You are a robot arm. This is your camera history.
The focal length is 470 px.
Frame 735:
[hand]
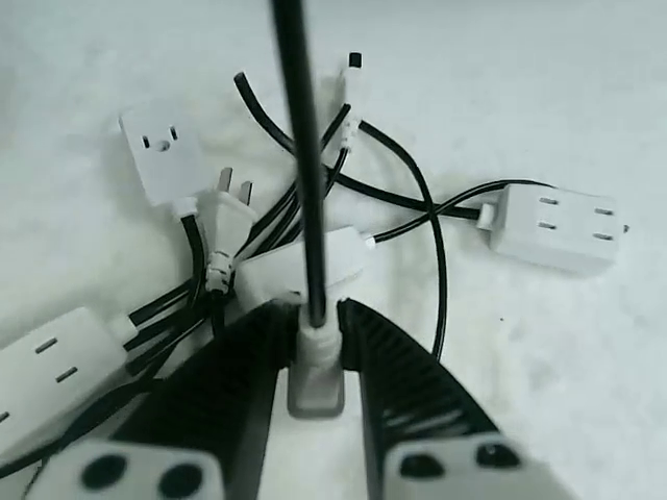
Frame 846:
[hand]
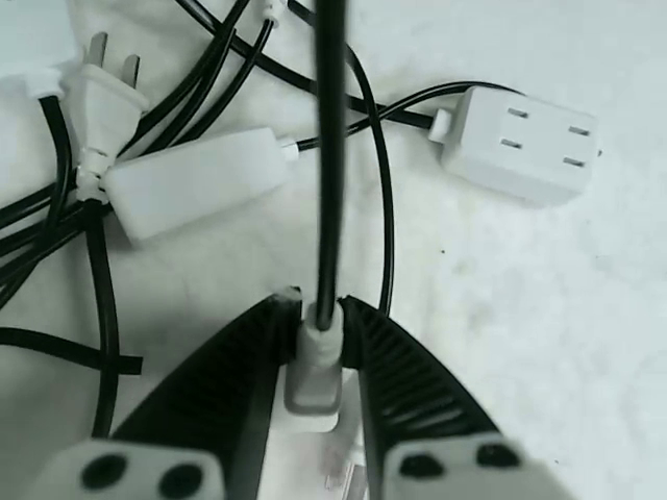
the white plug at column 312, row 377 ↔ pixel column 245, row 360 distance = 0.025 meters
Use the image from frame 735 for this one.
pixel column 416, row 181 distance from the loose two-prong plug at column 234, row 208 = 0.087 meters
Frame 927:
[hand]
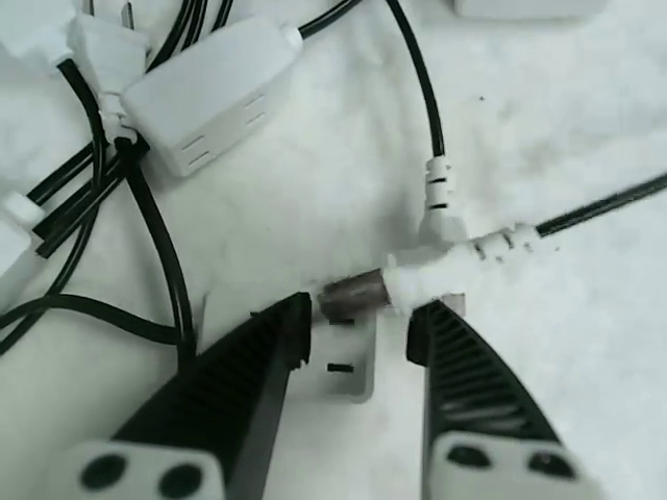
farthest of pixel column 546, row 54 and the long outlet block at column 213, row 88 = Pixel column 546, row 54
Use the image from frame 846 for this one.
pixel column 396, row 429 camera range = 0.085 meters
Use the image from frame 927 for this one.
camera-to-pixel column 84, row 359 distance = 0.145 meters
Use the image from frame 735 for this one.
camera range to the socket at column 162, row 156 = 0.201 meters
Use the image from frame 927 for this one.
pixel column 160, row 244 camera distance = 0.142 meters
